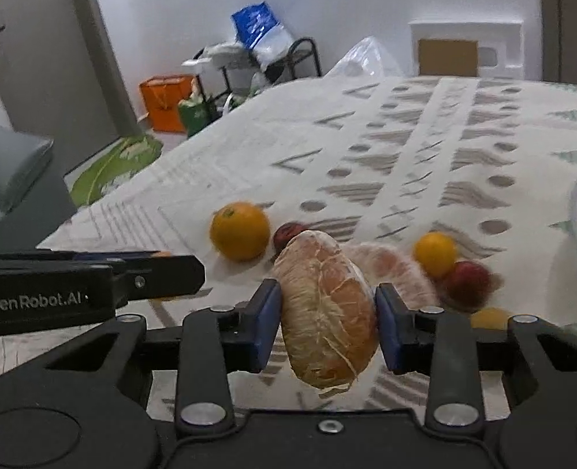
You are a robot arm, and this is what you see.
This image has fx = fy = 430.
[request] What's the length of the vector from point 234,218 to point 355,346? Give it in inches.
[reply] Somewhere around 6.6 inches.
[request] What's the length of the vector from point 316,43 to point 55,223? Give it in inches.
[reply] Somewhere around 53.8 inches.
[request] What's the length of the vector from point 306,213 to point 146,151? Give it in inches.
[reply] Somewhere around 93.6 inches.
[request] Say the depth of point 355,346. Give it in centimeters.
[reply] Roughly 11.8 centimeters.
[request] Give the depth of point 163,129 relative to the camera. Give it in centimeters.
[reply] I'd estimate 256.2 centimeters.
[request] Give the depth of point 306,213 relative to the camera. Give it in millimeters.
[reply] That's 297 millimeters.
